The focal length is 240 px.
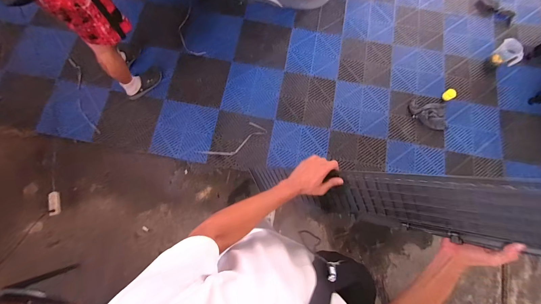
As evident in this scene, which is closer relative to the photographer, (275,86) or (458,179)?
(458,179)

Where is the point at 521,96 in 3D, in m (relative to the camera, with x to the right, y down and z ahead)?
(1.792, -0.397, 1.734)

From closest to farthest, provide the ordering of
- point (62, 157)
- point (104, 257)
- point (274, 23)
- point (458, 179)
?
point (458, 179)
point (104, 257)
point (62, 157)
point (274, 23)

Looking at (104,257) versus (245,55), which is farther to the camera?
(245,55)

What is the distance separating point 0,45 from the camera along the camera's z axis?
174.7 centimetres

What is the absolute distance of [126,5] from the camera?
5.879 feet

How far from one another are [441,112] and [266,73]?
1.26 m

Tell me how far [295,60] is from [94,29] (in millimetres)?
1213

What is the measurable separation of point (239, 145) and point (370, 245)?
40.72 inches

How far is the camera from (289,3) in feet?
4.02

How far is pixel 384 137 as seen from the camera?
1.66 meters

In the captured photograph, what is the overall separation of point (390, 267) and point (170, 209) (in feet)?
4.56

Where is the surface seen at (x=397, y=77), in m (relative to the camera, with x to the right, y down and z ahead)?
(0.947, -0.555, 1.807)

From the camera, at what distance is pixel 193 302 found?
22.7cm

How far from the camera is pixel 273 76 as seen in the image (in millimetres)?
1769

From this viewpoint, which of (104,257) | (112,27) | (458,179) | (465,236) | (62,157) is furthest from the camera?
(62,157)

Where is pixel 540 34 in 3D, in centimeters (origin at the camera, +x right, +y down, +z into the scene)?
(195.8, -85.6, 176.4)

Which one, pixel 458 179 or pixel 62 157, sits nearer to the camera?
pixel 458 179

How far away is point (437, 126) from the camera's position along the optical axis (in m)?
1.65

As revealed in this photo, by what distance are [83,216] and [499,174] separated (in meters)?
2.63

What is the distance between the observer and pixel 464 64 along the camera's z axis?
1.85 meters

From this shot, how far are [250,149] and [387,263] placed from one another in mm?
1090

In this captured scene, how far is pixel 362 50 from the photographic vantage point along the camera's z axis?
6.073 feet
